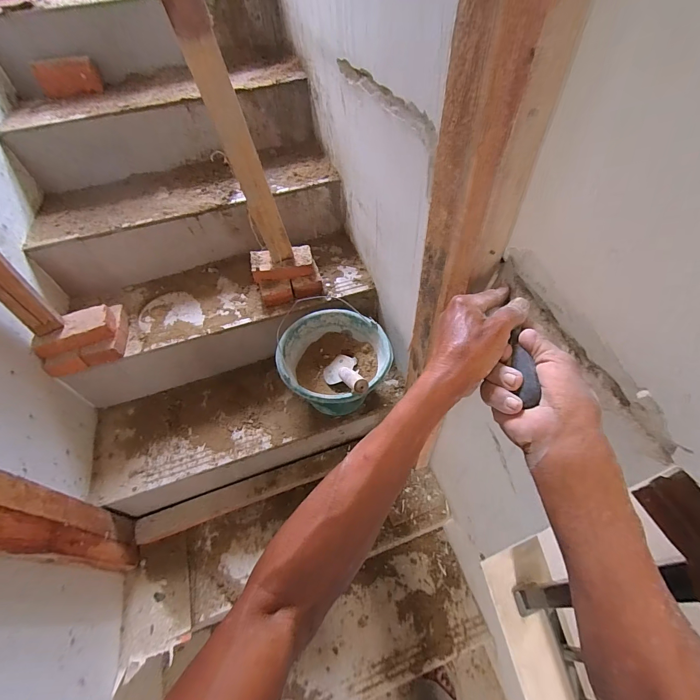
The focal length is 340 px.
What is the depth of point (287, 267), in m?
0.89
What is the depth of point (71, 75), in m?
0.97
